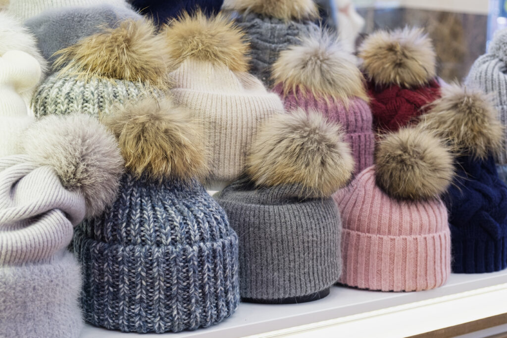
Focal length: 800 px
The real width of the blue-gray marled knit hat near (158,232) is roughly 0.7 ft.
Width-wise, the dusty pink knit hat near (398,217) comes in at 0.6 ft.
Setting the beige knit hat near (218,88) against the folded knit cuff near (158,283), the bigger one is the beige knit hat.
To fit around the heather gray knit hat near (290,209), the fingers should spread 0.6 ft.
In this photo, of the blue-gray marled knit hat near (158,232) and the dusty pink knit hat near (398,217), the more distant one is the dusty pink knit hat.
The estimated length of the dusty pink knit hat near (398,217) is 0.9 ft.
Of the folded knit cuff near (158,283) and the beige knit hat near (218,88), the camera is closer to the folded knit cuff.
